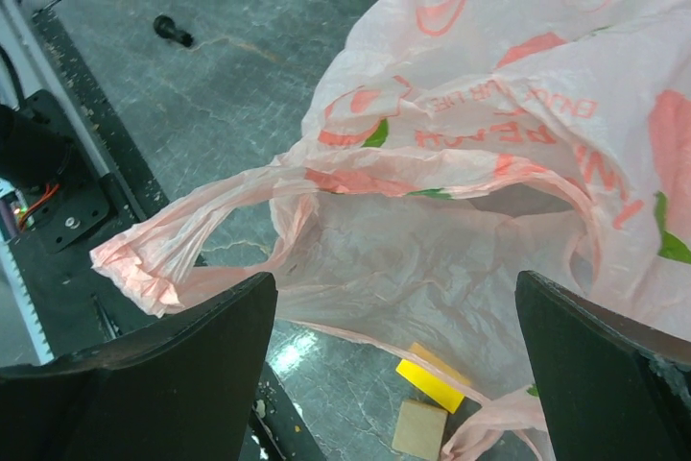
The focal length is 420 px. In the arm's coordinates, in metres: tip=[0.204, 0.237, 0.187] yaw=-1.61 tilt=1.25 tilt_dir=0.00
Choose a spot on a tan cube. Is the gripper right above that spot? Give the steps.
Tan cube: pixel (419, 429)
Going straight down, the gripper lands at: (431, 334)
Error right in the picture ≈ -0.009 m
Error up in the picture ≈ -0.061 m
Picture right, in the arm's axes = (cos(yaw), sin(yaw)) = (cos(-1.61), sin(-1.61)) = (-0.039, -0.999)
Picture up, in the arm's axes = (-sin(yaw), cos(yaw)) = (0.999, -0.039)
Move = error right × picture right + error up × picture up = -0.009 × (-0.039, -0.999) + (-0.061) × (0.999, -0.039) = (-0.061, 0.011) m
New position = tip + move = (0.204, 0.237) + (-0.061, 0.011) = (0.143, 0.248) m
Distance to move = √((-0.061)² + 0.011²) = 0.062 m
Lined up (within 0.02 m)? 0.062 ≥ 0.02, so no
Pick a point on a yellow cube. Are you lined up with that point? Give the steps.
Yellow cube: pixel (432, 381)
Going straight down, the gripper lands at: (431, 334)
Error right in the picture ≈ 0.000 m
Error up in the picture ≈ -0.032 m
Picture right, in the arm's axes = (cos(yaw), sin(yaw)) = (cos(-1.61), sin(-1.61)) = (-0.039, -0.999)
Picture up, in the arm's axes = (-sin(yaw), cos(yaw)) = (0.999, -0.039)
Move = error right × picture right + error up × picture up = 0.000 × (-0.039, -0.999) + (-0.032) × (0.999, -0.039) = (-0.032, 0.001) m
New position = tip + move = (0.204, 0.237) + (-0.032, 0.001) = (0.172, 0.238) m
Distance to move = √((-0.032)² + 0.001²) = 0.032 m
Lined up (within 0.02 m)? 0.032 ≥ 0.02, so no
